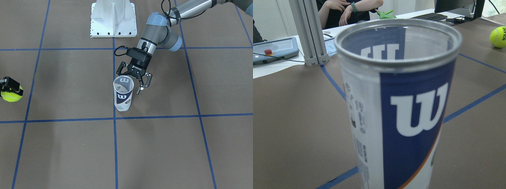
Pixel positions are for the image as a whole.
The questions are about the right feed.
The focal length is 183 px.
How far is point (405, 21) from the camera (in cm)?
14.2
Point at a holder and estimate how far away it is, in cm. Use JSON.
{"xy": [403, 118], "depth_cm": 10.2}
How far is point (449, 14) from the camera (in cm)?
137.8
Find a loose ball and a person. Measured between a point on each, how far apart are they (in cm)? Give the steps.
Loose ball: at (499, 35), depth ≈ 58.1 cm
Person: at (348, 10), depth ≈ 131.5 cm
Offset across the image ≈ 73.7 cm
Depth offset = 131.5 - 58.1 = 73.4 cm
Distance = √(offset across the image² + depth offset²) = √(73.7² + 73.4²) = 104.0 cm
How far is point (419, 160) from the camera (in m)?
0.129
